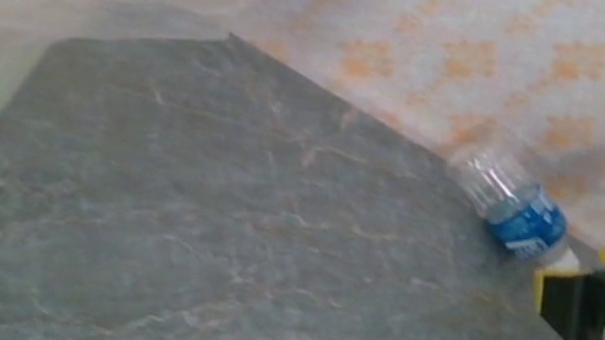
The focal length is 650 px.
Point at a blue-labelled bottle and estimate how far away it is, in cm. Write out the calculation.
Pixel: (515, 207)
Opposite edges: (487, 229), (545, 192)
Apparent size = sqrt((545 - 487)**2 + (229 - 192)**2) = 69 px
Actual size ~ 6.6 cm
Depth = focal length * actual size / apparent size = 650 * 6.6 / 69 = 62.2 cm
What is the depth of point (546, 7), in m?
0.530
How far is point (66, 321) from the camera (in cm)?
36.4
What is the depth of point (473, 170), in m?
0.638
